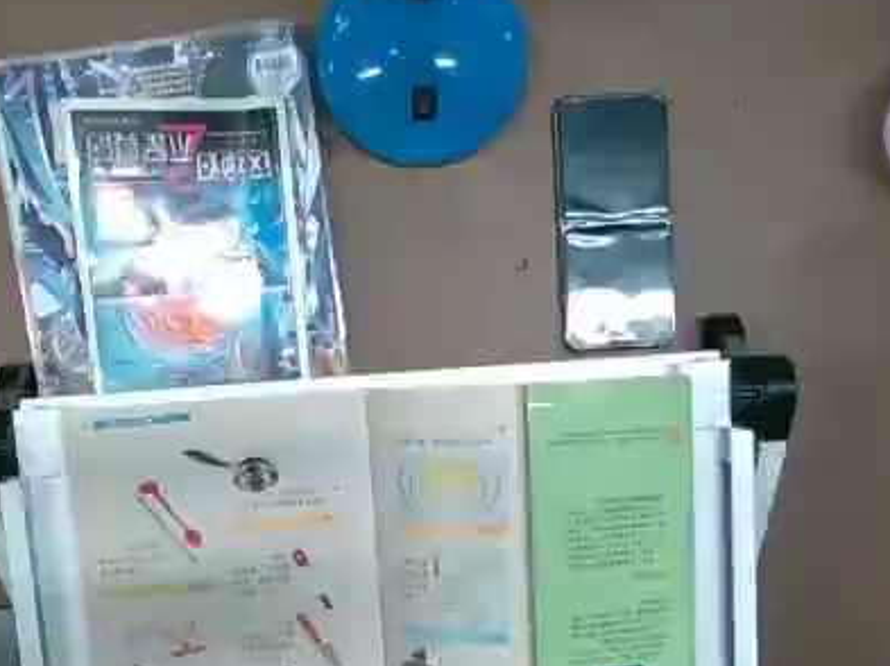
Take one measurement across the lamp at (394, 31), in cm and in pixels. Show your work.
Physical span ≈ 13.7 cm
Endpoints: (318, 31), (528, 31)
Apparent span = 528 - 318 = 210 px
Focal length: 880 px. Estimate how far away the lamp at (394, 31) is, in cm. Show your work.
Depth = focal length × physical span / apparent span = 880 × 13.7 / 210 = 57.4 cm
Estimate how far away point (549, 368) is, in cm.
48.5
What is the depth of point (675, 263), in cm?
59.1
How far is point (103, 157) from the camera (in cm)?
54.3
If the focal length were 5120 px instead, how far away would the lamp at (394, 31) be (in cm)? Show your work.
Depth = focal length × physical span / apparent span = 5120 × 13.7 / 210 = 334.0 cm
